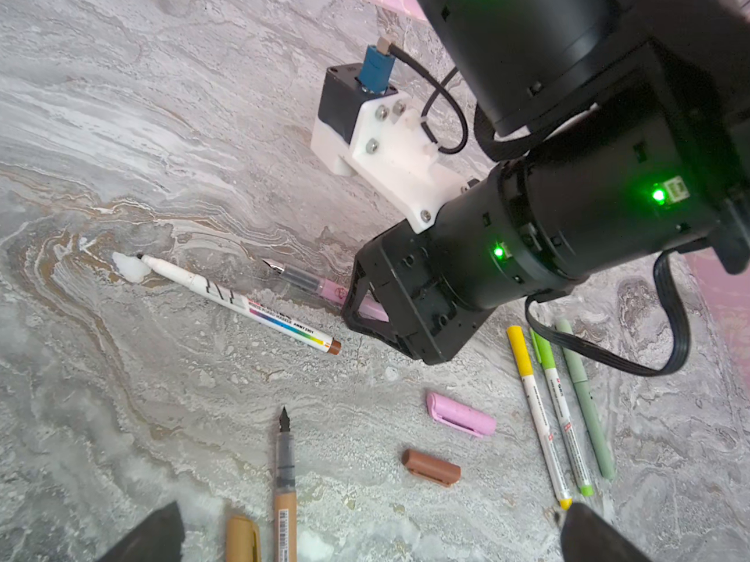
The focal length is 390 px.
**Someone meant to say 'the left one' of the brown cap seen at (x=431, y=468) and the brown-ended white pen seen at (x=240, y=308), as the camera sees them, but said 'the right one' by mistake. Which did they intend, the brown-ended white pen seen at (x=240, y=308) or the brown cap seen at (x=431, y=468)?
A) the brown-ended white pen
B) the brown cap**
A) the brown-ended white pen

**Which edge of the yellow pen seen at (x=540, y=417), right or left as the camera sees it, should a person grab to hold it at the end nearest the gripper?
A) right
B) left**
B) left

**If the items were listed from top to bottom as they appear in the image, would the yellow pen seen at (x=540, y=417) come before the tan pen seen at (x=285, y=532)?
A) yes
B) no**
A) yes

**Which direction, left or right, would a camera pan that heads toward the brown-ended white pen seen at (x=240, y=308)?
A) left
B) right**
A) left

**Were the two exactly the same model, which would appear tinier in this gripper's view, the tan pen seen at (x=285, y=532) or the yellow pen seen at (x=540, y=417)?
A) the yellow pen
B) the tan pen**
A) the yellow pen

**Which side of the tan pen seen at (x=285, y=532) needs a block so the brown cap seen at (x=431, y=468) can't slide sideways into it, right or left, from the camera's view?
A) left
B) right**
B) right

